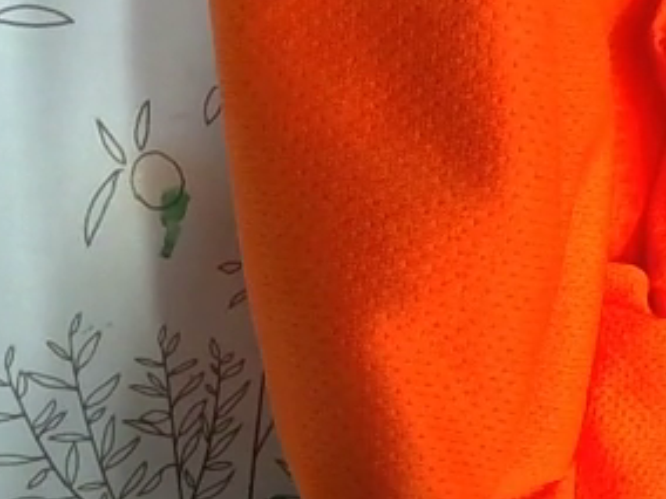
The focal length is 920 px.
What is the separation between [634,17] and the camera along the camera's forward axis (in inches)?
6.24

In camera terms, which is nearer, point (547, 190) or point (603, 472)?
point (547, 190)

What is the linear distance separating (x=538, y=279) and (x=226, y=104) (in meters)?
0.040

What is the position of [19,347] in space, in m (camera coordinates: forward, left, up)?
(0.138, 0.045, -0.015)

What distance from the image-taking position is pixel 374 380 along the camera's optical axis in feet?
0.318

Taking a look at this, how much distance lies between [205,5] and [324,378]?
0.232ft

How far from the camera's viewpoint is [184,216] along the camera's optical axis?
145mm

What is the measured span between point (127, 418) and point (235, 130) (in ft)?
0.187

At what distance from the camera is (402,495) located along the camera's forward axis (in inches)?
3.80

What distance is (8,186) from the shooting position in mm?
137

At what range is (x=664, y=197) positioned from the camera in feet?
0.518

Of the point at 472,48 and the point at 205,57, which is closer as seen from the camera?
the point at 472,48

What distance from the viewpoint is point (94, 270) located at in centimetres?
14.1

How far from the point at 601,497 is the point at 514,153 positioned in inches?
3.00

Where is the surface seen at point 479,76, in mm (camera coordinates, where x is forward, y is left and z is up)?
(99, -16, 18)

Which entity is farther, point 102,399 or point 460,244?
point 102,399

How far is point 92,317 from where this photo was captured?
0.462 feet

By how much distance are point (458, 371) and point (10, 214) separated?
73 mm

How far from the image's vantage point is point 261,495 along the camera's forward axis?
0.149m

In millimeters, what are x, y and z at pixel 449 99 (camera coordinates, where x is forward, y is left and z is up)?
(99, -12, 15)
